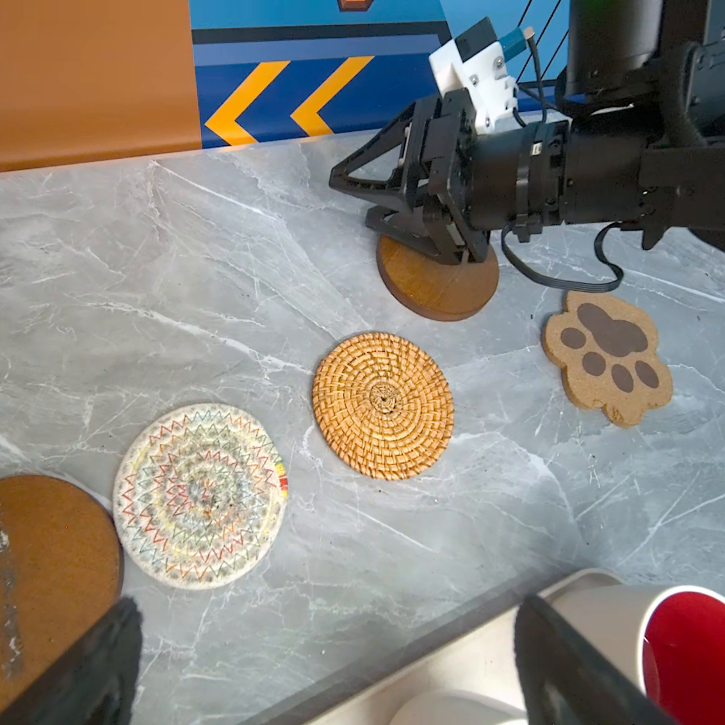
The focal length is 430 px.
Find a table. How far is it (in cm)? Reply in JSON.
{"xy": [63, 267], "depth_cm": 31.9}
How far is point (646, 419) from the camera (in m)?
0.360
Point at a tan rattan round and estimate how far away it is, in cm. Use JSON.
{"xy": [383, 407], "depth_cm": 31.6}
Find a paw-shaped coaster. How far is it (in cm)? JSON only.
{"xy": [606, 359], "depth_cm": 37.0}
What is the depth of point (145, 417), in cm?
28.7
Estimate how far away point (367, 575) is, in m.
0.274
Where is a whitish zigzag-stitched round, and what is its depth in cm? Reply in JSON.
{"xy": [200, 496], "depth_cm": 26.8}
